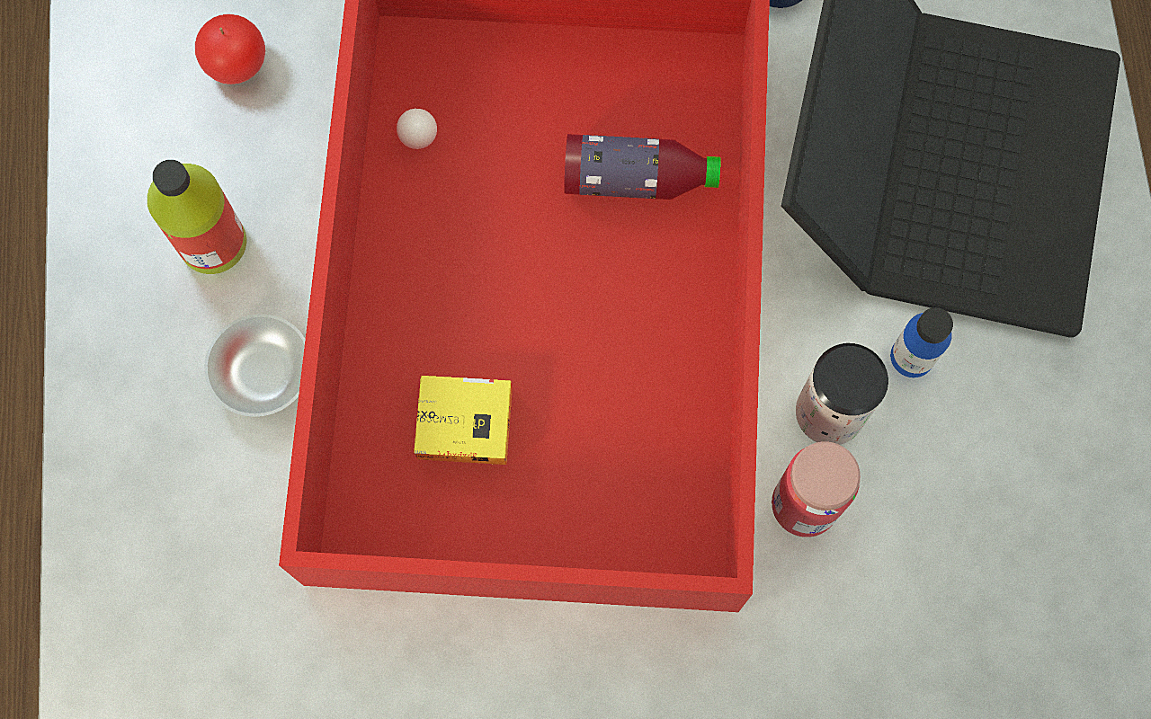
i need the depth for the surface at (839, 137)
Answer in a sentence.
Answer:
Relative to the camera, the surface at (839, 137) sits at a depth of 1.4 m.
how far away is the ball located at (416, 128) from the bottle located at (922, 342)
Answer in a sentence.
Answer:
In the real scene, the bottle located at (922, 342) and the ball located at (416, 128) are separated by 0.5 m, point to point.
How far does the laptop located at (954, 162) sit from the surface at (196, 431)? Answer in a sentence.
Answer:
The direct distance between the surface at (196, 431) and the laptop located at (954, 162) works out to 0.8 m.
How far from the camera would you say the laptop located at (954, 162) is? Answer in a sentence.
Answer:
The camera's distance to the laptop located at (954, 162) comes out to 1.5 m.
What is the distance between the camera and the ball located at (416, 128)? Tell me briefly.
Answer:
The ball located at (416, 128) sits 1.5 m from the camera.
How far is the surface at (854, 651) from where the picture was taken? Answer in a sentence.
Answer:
The camera is separated from the surface at (854, 651) by 1.4 m.
